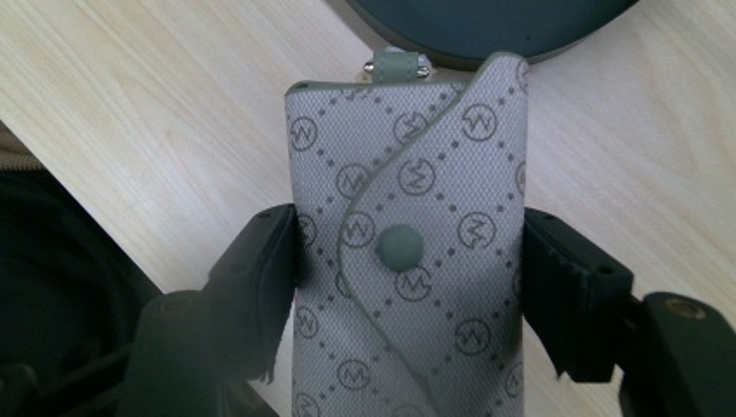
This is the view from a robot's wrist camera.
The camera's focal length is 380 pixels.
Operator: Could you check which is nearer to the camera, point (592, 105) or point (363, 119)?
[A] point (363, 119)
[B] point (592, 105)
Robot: A
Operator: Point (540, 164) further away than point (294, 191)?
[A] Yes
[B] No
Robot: A
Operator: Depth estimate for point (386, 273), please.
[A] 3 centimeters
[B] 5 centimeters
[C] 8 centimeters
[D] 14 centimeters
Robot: C
